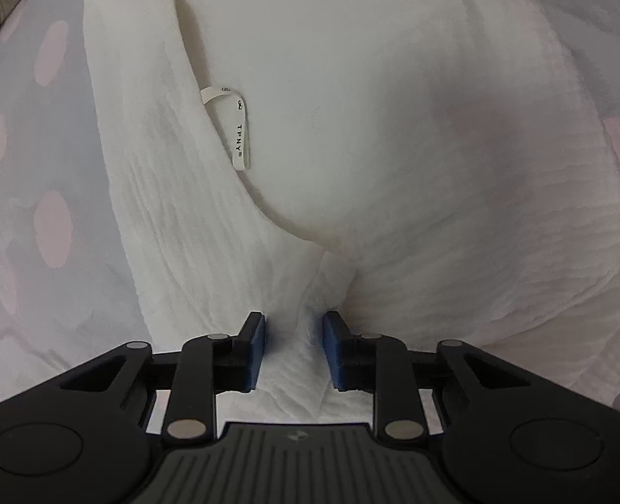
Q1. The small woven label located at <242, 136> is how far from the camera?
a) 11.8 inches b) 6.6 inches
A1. b

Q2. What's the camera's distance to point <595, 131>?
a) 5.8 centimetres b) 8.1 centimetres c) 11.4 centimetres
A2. c

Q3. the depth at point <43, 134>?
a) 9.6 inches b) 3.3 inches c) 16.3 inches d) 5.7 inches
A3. a

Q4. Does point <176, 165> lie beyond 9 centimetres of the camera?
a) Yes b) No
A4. a

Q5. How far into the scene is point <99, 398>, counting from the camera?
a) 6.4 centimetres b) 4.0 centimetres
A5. a

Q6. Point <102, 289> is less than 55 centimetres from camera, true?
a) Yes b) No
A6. a

